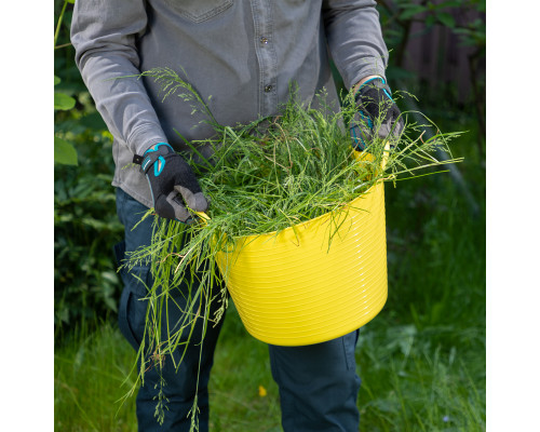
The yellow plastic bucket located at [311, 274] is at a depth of 1.740 m.
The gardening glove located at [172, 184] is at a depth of 1.768 m.
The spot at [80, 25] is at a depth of 1.945 m.
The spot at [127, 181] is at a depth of 2.039 m.
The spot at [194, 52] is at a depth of 1.941 m.
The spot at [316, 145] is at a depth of 1.932 m.
